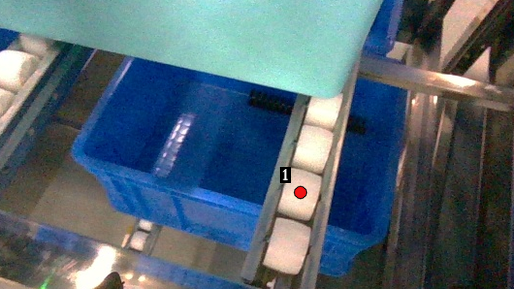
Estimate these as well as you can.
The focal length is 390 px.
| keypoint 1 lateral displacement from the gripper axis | 2.0 cm to the right. |
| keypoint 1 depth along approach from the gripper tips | 13.5 cm. |
